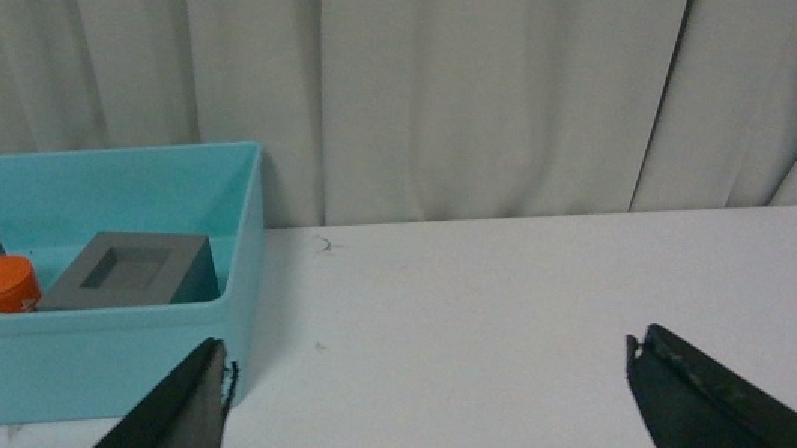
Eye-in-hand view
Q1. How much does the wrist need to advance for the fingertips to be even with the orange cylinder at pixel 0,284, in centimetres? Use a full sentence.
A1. The remaining forward travel before the fingers are even with the orange cylinder at pixel 0,284 is 25.4 cm.

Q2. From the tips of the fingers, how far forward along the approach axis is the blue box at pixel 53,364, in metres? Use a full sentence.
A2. The forward distance from the fingertips along the tool axis to the blue box at pixel 53,364 is 0.199 m.

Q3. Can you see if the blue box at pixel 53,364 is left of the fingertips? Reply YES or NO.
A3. YES

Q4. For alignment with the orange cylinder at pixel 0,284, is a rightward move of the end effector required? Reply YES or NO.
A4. NO

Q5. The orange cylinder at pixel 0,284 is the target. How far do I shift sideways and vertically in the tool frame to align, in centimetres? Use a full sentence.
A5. In the tool frame, pointing the fingers straight at the orange cylinder at pixel 0,284 calls for a shift of 25.6 cm to the left and 18.2 cm down.

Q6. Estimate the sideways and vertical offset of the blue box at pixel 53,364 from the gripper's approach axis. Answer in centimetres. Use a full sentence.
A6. The in-plane displacement from the gripper axis to the blue box at pixel 53,364 amounts to 20.0 cm to the left and 20.2 cm down.

